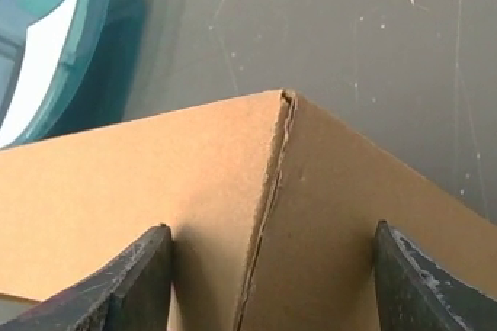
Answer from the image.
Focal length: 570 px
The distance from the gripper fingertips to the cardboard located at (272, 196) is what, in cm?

2.2 centimeters

